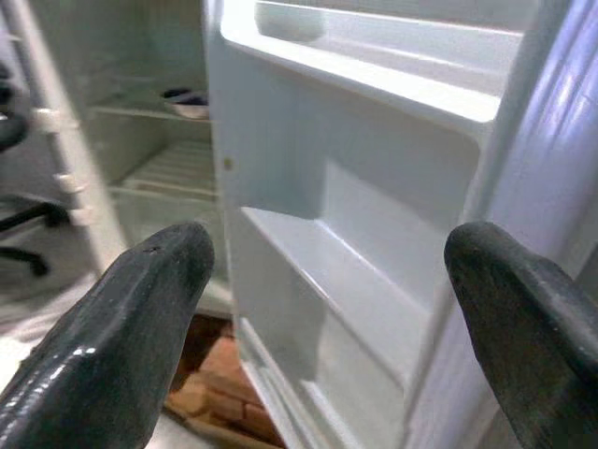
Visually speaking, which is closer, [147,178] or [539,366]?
[539,366]

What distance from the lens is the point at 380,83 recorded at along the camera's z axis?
244 millimetres

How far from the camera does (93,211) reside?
77.8cm

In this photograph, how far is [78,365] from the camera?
5.5 centimetres

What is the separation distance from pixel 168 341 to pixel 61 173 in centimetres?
76.9

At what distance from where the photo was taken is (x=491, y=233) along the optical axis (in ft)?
0.292

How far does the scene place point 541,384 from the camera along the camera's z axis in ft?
0.220

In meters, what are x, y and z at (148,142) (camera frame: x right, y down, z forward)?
(-0.368, -0.190, 0.910)

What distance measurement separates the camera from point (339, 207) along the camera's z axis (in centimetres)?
42.9

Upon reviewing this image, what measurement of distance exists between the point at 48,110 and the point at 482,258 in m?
0.755

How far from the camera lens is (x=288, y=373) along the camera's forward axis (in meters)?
0.576

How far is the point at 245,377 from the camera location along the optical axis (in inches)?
30.23

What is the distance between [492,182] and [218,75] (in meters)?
0.324

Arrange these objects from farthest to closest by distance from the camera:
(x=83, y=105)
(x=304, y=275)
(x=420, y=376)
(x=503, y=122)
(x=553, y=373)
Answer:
1. (x=83, y=105)
2. (x=304, y=275)
3. (x=420, y=376)
4. (x=503, y=122)
5. (x=553, y=373)

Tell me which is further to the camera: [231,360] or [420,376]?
[231,360]

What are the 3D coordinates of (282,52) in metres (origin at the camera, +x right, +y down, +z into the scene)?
(-0.016, -0.156, 0.348)

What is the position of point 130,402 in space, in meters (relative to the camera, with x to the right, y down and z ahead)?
(-0.029, 0.031, 0.063)

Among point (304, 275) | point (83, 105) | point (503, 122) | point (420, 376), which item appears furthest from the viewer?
point (83, 105)

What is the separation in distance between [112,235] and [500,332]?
2.954 ft

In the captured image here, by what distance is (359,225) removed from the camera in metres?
0.408

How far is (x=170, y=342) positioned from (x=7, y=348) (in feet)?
4.104

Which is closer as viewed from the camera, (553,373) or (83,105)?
(553,373)

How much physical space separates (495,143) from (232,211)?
0.366 metres
